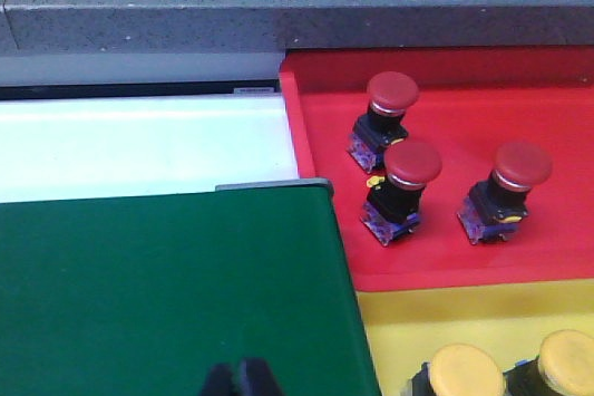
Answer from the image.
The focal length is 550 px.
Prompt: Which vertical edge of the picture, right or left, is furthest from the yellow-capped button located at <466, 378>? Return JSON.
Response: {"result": "left"}

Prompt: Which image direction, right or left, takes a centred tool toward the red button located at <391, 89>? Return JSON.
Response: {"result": "right"}

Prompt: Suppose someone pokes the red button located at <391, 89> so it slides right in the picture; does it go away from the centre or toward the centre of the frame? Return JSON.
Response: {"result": "away from the centre"}

